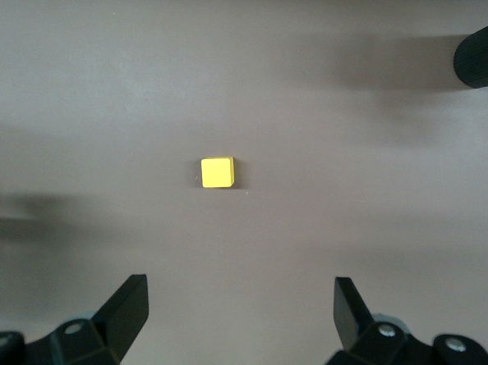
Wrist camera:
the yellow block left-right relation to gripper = Left.
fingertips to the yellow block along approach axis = 15 inches.
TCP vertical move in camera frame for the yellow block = Up.
